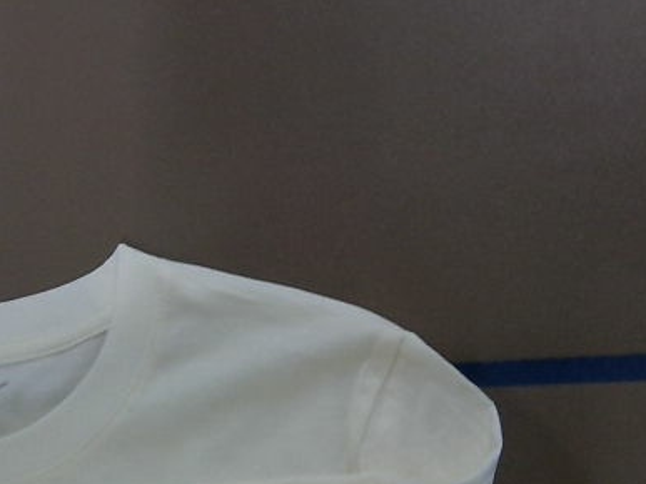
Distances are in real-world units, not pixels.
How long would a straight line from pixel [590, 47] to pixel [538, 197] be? ~6.5 centimetres
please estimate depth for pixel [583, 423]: ~29.8 centimetres
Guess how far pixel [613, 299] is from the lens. ~29.9 centimetres
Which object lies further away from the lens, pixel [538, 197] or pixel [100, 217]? pixel [100, 217]
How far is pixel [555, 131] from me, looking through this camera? ~31.0 centimetres
